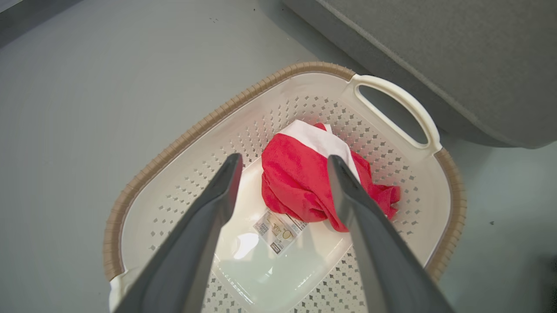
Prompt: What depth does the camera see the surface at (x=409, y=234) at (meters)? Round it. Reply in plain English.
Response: From the lens, the surface at (x=409, y=234) is about 0.24 m away.

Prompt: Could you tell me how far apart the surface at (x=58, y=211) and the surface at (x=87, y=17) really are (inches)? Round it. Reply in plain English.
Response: The direct distance between the surface at (x=58, y=211) and the surface at (x=87, y=17) works out to 18 in.

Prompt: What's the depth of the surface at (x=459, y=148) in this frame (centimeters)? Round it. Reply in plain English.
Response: The surface at (x=459, y=148) sits 40 cm from the camera.

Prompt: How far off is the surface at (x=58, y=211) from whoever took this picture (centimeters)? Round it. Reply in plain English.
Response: Measured from the camera, the surface at (x=58, y=211) is 33 cm away.

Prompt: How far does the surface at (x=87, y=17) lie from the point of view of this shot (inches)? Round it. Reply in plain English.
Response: Relative to the camera, the surface at (x=87, y=17) sits at a depth of 19 in.

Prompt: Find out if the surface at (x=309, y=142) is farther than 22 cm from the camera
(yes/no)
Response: Yes.

